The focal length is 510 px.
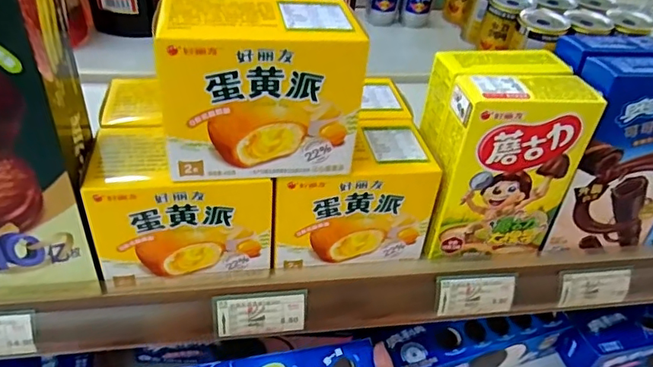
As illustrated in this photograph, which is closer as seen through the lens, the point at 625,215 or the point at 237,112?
the point at 237,112

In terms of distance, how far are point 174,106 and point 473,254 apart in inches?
9.29

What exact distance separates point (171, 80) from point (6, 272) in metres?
0.16

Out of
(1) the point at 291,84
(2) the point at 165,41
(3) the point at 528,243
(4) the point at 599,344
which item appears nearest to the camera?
(2) the point at 165,41

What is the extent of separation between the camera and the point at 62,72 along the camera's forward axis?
268mm

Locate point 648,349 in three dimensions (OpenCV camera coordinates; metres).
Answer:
(0.332, 0.171, 0.525)

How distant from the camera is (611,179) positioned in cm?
35.3

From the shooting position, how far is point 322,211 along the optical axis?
1.074 ft

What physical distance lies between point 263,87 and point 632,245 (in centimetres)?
31.7

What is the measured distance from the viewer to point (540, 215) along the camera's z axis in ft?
1.18

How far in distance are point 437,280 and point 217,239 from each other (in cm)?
15.9

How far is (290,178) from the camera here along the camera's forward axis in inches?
12.15

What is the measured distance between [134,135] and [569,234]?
0.32 m

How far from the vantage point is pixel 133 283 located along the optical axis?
331 mm

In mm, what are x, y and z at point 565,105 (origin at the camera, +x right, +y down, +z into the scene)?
(143, -47, 305)

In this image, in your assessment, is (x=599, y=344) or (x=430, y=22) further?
(x=430, y=22)

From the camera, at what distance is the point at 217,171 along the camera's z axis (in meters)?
0.29

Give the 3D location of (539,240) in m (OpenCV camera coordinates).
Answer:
(0.157, 0.042, 0.377)

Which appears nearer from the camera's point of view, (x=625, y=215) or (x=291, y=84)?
(x=291, y=84)

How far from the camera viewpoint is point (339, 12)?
0.932ft

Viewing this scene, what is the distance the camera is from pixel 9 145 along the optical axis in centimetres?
25.5

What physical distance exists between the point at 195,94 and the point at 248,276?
0.462 feet

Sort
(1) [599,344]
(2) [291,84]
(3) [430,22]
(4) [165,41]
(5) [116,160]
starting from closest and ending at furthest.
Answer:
(4) [165,41] < (2) [291,84] < (5) [116,160] < (1) [599,344] < (3) [430,22]
